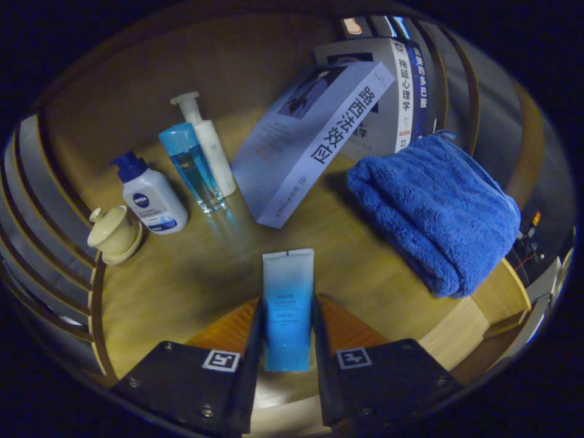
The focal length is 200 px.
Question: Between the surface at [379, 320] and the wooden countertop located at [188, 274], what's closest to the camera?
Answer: the surface at [379, 320]

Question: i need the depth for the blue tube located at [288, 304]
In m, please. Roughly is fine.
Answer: 0.13 meters

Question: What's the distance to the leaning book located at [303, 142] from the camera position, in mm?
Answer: 175 millimeters

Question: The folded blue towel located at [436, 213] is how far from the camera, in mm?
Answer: 128 millimeters

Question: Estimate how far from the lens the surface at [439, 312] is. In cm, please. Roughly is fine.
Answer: 12 centimeters

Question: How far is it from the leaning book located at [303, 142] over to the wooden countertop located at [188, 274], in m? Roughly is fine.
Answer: 0.19 meters

